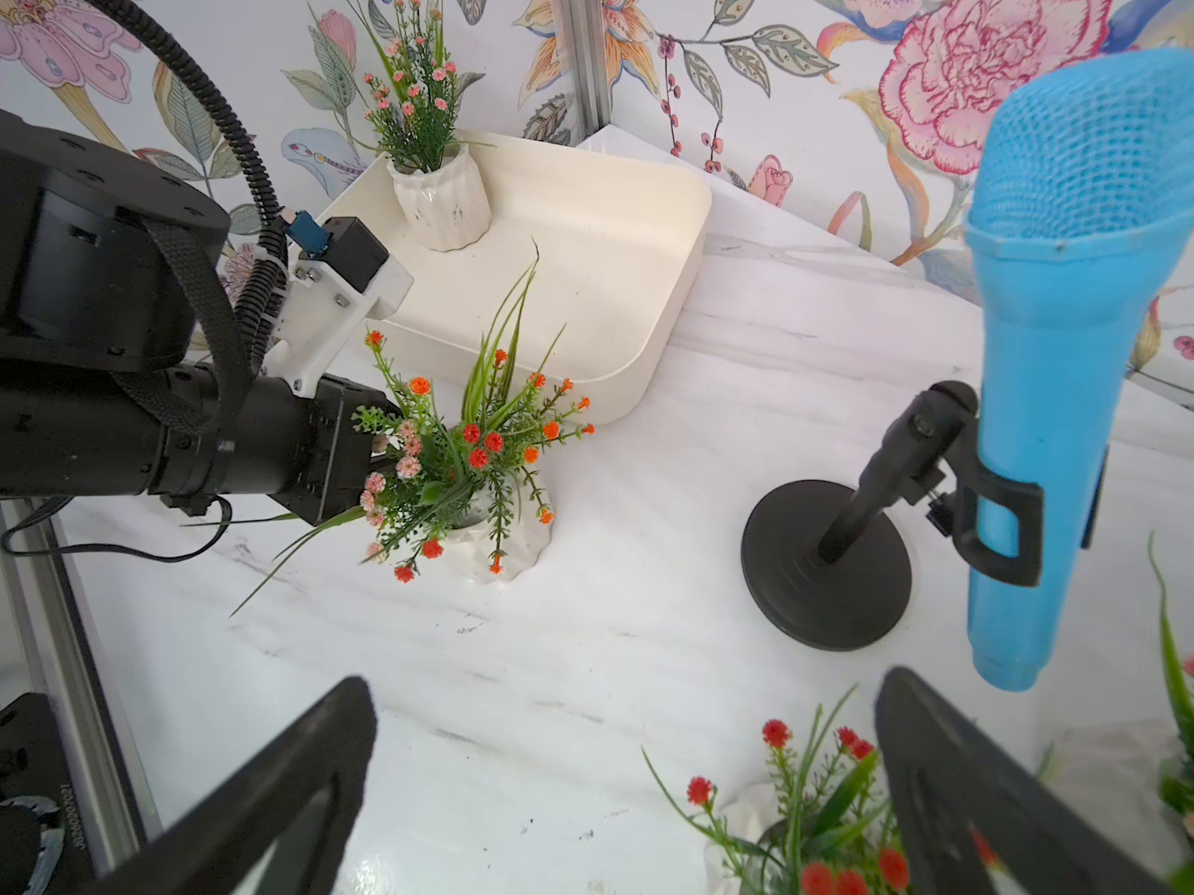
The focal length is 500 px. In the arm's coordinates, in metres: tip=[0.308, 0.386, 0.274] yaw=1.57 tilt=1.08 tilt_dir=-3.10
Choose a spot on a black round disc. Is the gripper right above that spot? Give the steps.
Black round disc: pixel (835, 607)
Going straight down, the gripper lands at: (654, 777)
Error right in the picture ~ 0.124 m
Error up in the picture ~ 0.088 m
Picture right, in the arm's axes = (cos(yaw), sin(yaw)) = (cos(1.57), sin(1.57)) = (0.001, 1.000)
Picture up, in the arm's axes = (-sin(yaw), cos(yaw)) = (-1.000, 0.001)
Move = error right * picture right + error up * picture up = 0.124 * (0.001, 1.000) + 0.088 * (-1.000, 0.001) = (-0.088, 0.124) m
New position = tip + move = (0.308, 0.386) + (-0.088, 0.124) = (0.220, 0.510) m
Distance to move = sqrt((-0.088)**2 + 0.124**2) = 0.152 m
Lined up (within 0.02 m)? 0.152 >= 0.02, so no
